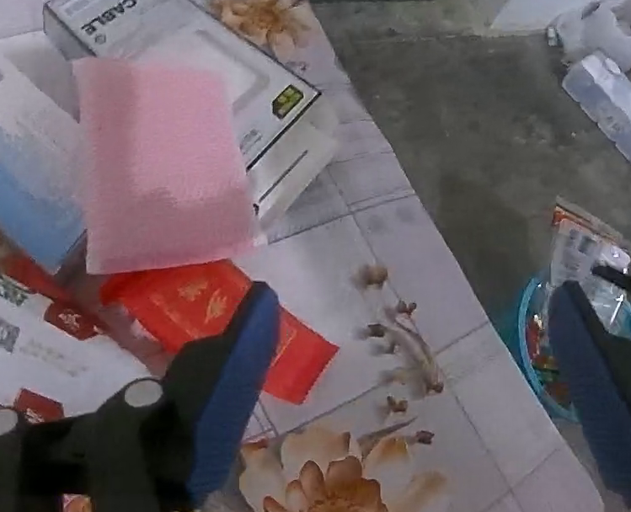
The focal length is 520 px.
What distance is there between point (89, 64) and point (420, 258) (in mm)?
217

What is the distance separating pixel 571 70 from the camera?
1142 mm

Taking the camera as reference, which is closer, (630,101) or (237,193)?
(237,193)

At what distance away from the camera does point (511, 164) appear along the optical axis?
1017 millimetres

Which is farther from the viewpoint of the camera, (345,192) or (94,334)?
(345,192)

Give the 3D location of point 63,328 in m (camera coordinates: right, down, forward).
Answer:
(-0.103, 0.032, 0.194)

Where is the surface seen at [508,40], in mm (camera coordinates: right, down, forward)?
(494, -557, 1199)

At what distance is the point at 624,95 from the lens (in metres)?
1.124

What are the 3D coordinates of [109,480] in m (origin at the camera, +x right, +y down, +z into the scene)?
(-0.031, 0.034, 0.068)

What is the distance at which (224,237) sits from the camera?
9.37 inches

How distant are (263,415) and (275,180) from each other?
123 mm

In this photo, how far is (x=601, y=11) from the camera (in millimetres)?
1176

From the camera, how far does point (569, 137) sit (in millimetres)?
1119

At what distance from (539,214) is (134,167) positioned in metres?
0.933

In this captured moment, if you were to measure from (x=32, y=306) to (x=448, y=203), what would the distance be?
82.6cm

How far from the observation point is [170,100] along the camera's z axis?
239 millimetres

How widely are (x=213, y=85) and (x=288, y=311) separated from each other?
0.396ft

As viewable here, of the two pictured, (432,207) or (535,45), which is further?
(535,45)

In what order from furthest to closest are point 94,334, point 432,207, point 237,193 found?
point 432,207, point 237,193, point 94,334

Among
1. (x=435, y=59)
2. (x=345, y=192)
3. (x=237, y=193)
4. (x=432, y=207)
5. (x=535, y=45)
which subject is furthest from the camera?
(x=535, y=45)

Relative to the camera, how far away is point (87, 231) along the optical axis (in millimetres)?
214

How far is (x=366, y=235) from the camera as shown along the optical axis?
0.306 meters

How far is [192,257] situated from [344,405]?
0.108m
